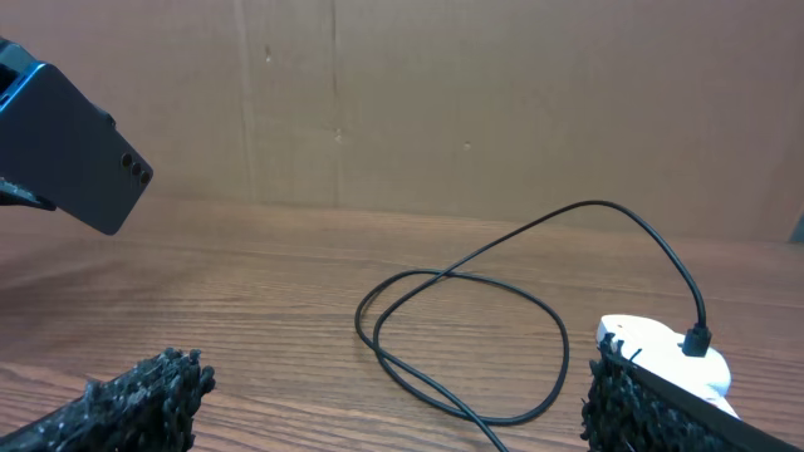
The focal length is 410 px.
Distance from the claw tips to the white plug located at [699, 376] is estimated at 28 cm.
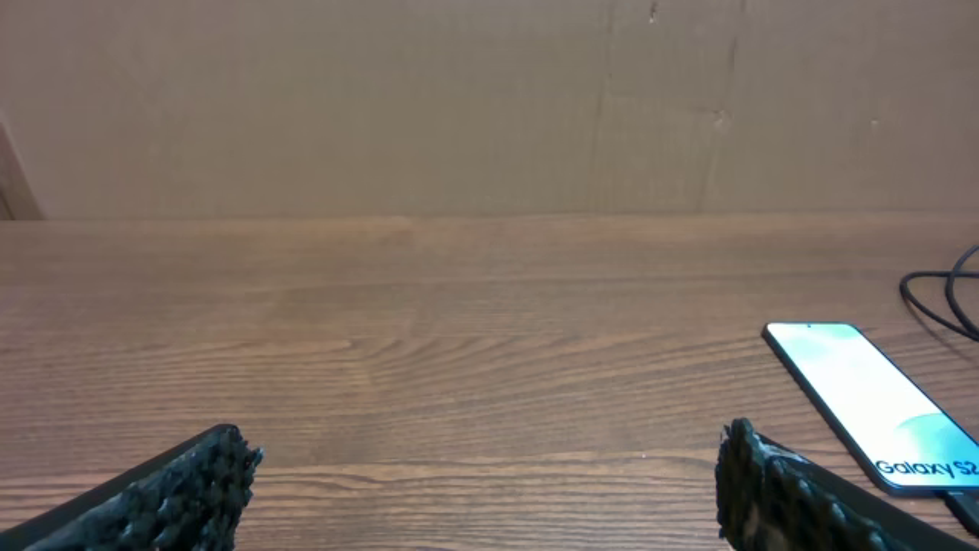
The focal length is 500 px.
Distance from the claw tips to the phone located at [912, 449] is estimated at 34 cm.
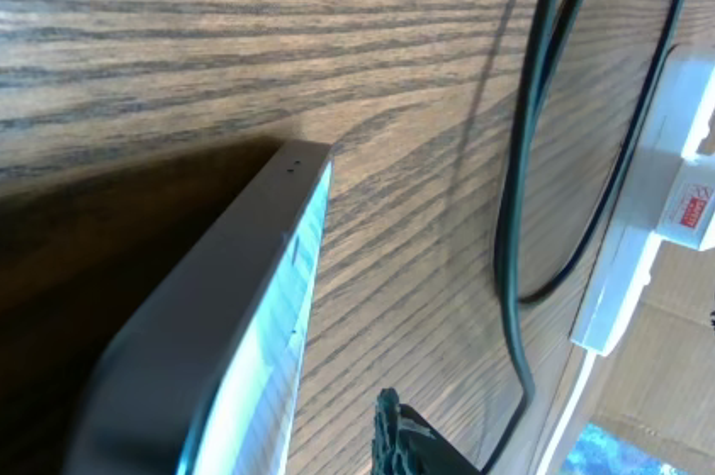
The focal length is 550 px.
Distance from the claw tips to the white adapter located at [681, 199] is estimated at 32 cm.
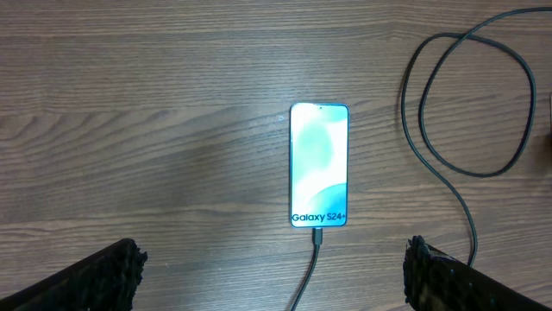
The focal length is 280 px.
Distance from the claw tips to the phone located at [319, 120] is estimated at 28 cm.
